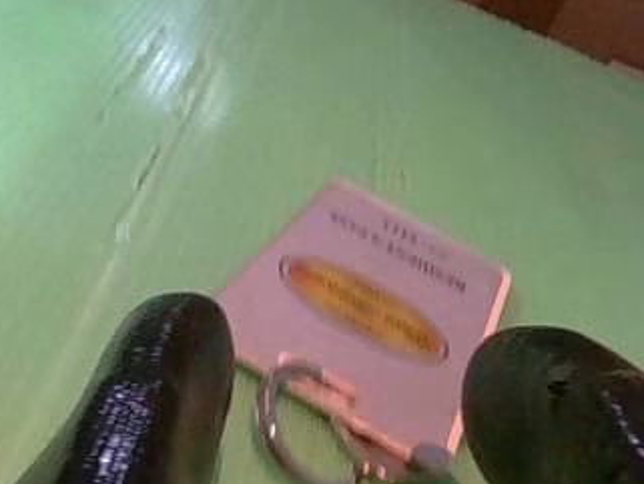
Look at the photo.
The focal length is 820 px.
- Which is nearer to the camera, would you say: the spot at (626, 474) or the yellow oval label near (378, 298)?
= spot at (626, 474)
- Which is nearer to the camera, would you say: the spot at (299, 472) or the spot at (19, 141)?
= spot at (299, 472)
- Which is nearer to the camera, would you say: the spot at (177, 163) or the spot at (23, 169)?
= spot at (23, 169)
- Which is nearer to the camera, would you say: the spot at (105, 294) or the spot at (163, 29)?
= spot at (105, 294)
- need distance the spot at (177, 163) to the yellow oval label near (378, 298)
Report lengths in centimetres. Number only.
= 6.2
- Report the point-to-point distance between the spot at (299, 472) and the spot at (626, 474). Report lengths in centimetres. Number only.
= 7.5
- Give the 3D distance separating the spot at (105, 294) and the spot at (23, 169). Report lengths in centimetres. Number only.
= 4.1
- What is the true 3D distance from the spot at (163, 29) to the spot at (19, 141)? Report lengths in centimetres. Number only.
= 10.4
